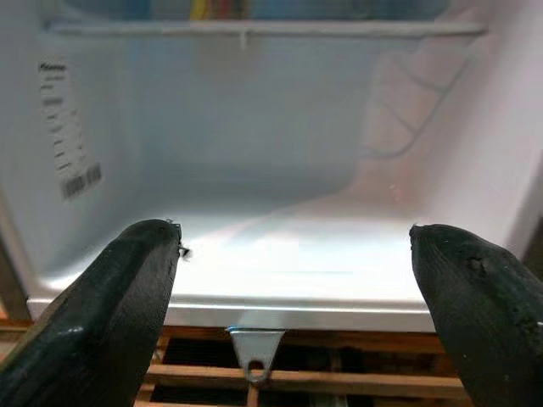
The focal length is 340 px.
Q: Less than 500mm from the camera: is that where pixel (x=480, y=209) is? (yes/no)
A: yes
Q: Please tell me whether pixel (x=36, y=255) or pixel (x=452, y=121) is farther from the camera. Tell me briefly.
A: Of the two, pixel (x=36, y=255) and pixel (x=452, y=121), the farther is pixel (x=452, y=121).
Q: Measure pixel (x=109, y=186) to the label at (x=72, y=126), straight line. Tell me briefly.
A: distance from pixel (x=109, y=186) to the label at (x=72, y=126) is roughly 76mm
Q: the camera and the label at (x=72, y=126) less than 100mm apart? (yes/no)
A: no
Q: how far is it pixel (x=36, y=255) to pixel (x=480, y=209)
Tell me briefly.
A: The actual distance between pixel (x=36, y=255) and pixel (x=480, y=209) is close to 354mm.
